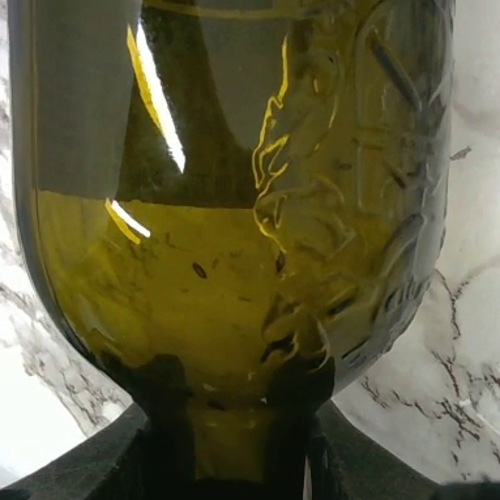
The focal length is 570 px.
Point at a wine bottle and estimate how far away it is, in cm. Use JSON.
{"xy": [233, 127], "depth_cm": 7.9}
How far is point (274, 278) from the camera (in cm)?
8.5
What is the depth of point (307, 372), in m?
0.09
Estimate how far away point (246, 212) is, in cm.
8.2
